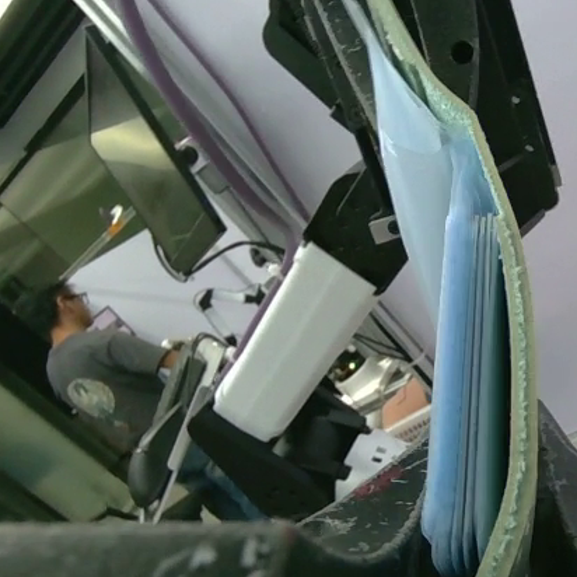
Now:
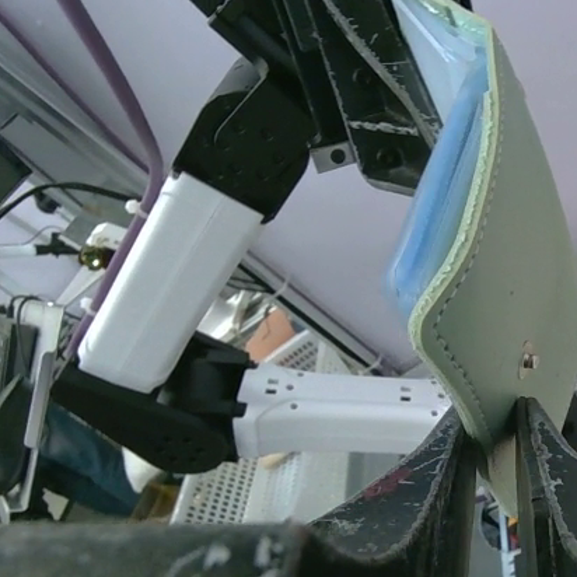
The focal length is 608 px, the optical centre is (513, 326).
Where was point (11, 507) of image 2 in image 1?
[147, 522]
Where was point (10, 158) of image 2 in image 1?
[213, 218]
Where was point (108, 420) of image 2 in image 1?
[226, 461]
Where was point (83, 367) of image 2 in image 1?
[216, 408]
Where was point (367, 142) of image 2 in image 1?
moved
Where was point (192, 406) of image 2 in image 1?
[305, 462]
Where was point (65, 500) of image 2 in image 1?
[216, 519]
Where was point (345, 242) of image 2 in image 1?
hidden
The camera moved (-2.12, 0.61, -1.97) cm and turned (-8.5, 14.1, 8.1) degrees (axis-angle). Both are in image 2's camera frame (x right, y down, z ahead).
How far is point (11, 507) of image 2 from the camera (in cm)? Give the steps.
Same point in image 1: (147, 522)
Lens distortion: too large to triangulate
Depth by eye: about 49.7 cm
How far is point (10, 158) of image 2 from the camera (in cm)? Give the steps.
Same point in image 1: (213, 218)
Lens distortion: too large to triangulate
Depth by eye: about 48.3 cm
